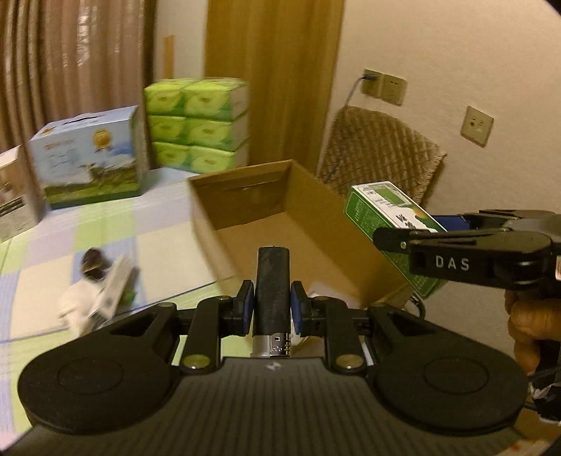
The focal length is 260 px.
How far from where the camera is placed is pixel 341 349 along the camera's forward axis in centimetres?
6.7

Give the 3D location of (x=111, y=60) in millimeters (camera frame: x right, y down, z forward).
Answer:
(-855, -855, 975)

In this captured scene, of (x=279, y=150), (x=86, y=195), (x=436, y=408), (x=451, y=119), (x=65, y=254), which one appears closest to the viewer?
(x=436, y=408)

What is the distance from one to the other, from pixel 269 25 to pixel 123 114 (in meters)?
0.487

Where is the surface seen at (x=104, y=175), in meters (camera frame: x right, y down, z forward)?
(-0.395, -0.112, 0.512)

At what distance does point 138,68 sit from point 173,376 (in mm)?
1499

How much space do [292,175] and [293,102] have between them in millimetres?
454

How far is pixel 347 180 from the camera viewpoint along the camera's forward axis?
0.875 m

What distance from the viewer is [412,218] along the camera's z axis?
205 mm

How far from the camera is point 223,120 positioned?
22.39 inches

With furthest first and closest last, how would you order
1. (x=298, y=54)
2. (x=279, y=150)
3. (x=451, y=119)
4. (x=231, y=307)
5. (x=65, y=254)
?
1. (x=279, y=150)
2. (x=298, y=54)
3. (x=451, y=119)
4. (x=65, y=254)
5. (x=231, y=307)

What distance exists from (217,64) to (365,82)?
1.607 feet

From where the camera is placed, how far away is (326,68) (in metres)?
0.818

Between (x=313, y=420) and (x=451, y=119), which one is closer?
(x=313, y=420)

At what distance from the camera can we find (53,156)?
42.5 centimetres

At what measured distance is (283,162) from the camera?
0.496m

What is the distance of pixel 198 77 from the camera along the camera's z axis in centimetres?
63.9

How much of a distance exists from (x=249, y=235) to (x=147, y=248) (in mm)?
201

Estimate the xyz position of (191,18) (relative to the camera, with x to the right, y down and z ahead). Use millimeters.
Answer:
(-252, -624, 588)

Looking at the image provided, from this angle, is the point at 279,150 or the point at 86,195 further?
the point at 279,150

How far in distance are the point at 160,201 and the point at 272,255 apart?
1.649 ft

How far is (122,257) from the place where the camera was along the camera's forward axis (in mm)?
378

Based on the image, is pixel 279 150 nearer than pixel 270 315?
No
